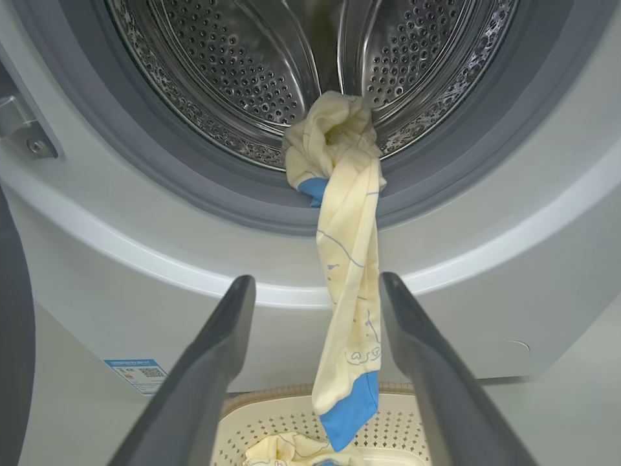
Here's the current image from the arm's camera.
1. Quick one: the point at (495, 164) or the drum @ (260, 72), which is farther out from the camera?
When the drum @ (260, 72) and the point at (495, 164) are compared by camera distance, the farther is the drum @ (260, 72).
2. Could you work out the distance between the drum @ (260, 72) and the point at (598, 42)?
As the crow flies, the drum @ (260, 72) to the point at (598, 42) is 43.5 cm.
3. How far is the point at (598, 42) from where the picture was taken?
The scene depth at the point at (598, 42) is 17.3 cm.
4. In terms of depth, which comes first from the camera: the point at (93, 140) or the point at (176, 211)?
Weighing the point at (93, 140) against the point at (176, 211) for camera distance, the nearer is the point at (93, 140).
